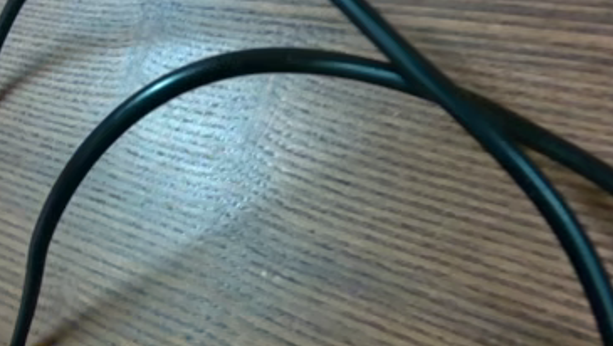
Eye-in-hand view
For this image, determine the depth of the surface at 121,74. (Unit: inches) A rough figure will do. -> 5 inches
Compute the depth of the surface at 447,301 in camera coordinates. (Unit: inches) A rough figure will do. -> 4 inches
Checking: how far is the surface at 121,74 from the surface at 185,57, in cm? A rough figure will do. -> 2 centimeters
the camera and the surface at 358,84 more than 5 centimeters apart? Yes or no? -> Yes
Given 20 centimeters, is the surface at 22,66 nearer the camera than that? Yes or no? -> Yes
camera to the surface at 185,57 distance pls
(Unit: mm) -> 127 millimeters
